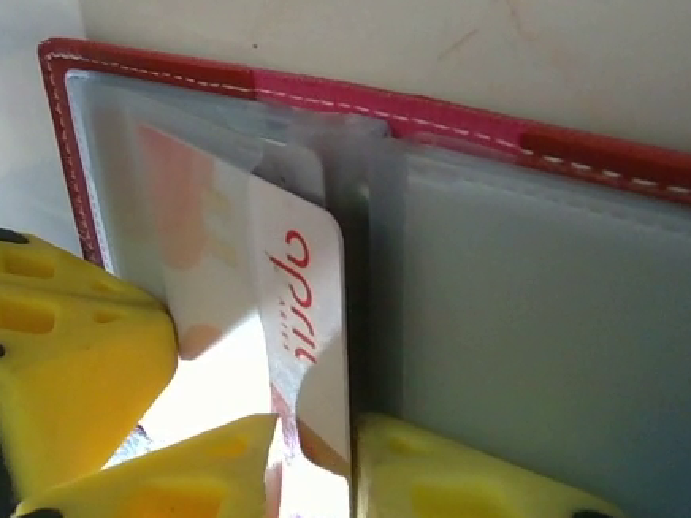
Input: How far back from the lens is point (x=683, y=442)?
[A] 7 cm
[B] 10 cm
Output: [A] 7 cm
Input: Does point (x=349, y=452) lie beyond 4 cm of the camera?
[A] No
[B] Yes
Output: [B] Yes
Input: What's the depth of point (x=206, y=260) in this frame?
[A] 56 cm
[B] 32 cm
[C] 18 cm
[D] 10 cm
Output: [D] 10 cm
